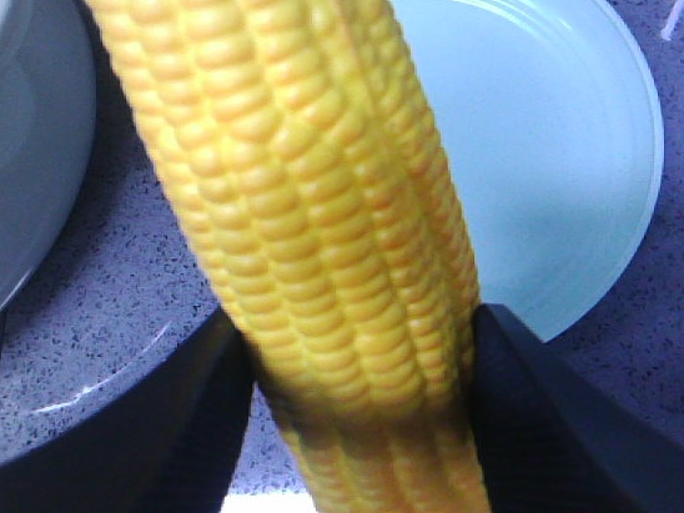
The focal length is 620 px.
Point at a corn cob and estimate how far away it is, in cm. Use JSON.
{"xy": [251, 35], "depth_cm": 8.3}
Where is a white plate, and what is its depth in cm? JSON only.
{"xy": [534, 73], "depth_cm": 27.8}
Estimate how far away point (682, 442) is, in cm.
23.4
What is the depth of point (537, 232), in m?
0.258
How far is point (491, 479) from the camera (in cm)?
8.1
